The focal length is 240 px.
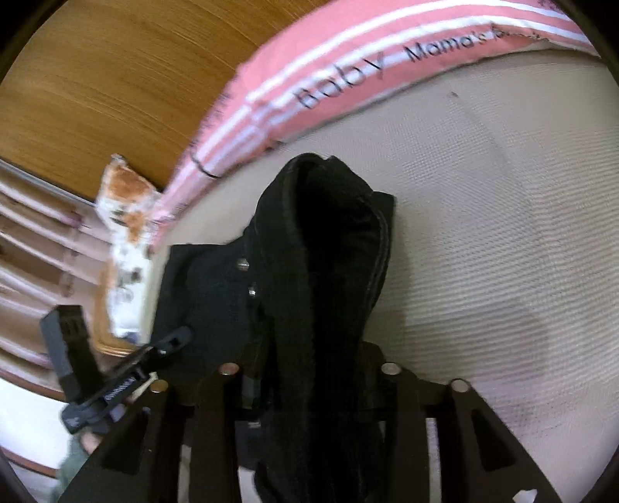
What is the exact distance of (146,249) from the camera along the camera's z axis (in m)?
0.61

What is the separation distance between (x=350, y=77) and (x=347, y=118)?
4.9 centimetres

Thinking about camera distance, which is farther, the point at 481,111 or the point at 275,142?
the point at 275,142

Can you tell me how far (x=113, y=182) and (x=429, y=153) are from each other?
802 mm

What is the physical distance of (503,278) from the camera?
93mm

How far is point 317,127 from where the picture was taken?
23.1cm

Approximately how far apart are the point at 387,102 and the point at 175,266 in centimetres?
28.1

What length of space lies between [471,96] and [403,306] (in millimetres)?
178

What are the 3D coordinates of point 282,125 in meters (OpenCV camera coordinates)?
(-0.027, -0.148, 0.228)

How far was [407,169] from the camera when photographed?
150 mm

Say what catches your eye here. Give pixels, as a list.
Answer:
- pants (329, 252)

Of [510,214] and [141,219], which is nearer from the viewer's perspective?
[510,214]

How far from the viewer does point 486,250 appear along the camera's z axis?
10.3 centimetres

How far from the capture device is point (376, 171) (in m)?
0.17

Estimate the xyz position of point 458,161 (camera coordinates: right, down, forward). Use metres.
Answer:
(0.100, -0.067, 0.125)

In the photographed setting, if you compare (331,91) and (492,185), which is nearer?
(492,185)

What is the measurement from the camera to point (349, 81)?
166 millimetres

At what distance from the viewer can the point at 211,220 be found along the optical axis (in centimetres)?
33.6
